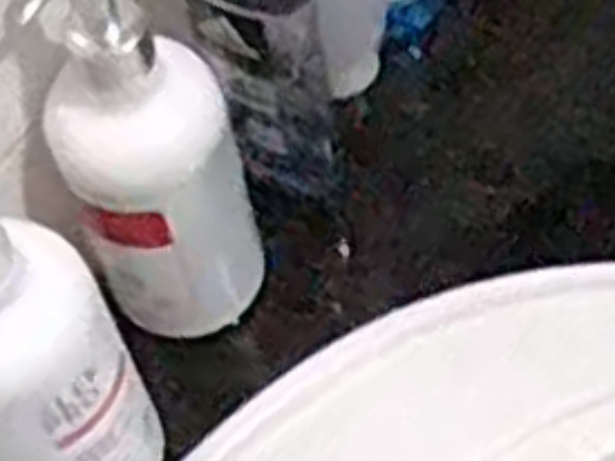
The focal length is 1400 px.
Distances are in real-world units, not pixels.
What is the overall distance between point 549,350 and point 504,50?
190 mm

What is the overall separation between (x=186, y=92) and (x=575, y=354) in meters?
0.201

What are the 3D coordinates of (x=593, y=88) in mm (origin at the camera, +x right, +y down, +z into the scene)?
(146, -72, 712)

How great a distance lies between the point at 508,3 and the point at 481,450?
0.258m

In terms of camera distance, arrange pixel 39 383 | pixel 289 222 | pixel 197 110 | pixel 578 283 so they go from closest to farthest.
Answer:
pixel 39 383, pixel 197 110, pixel 578 283, pixel 289 222

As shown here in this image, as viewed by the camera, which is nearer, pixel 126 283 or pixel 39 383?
pixel 39 383

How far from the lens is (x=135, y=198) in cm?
55.5

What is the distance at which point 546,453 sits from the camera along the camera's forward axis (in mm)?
586

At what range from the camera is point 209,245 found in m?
0.588

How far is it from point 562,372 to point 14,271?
243 millimetres

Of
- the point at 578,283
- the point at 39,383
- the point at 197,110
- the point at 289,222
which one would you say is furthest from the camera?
the point at 289,222

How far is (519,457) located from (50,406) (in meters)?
0.203

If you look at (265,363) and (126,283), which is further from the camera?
(265,363)

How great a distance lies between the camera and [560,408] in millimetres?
591

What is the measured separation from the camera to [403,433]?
58.1 cm

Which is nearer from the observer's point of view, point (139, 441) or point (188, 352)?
point (139, 441)

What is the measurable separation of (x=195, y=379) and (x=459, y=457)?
0.139 metres

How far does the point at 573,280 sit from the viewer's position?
61.3 centimetres

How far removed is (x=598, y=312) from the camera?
60.4 cm

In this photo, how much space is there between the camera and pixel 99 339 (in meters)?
0.512

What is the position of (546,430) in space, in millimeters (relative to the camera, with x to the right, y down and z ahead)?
(102, 85, 587)

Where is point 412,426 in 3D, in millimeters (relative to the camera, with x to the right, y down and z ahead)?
(44, 82, 583)

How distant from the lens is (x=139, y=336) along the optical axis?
2.095 feet
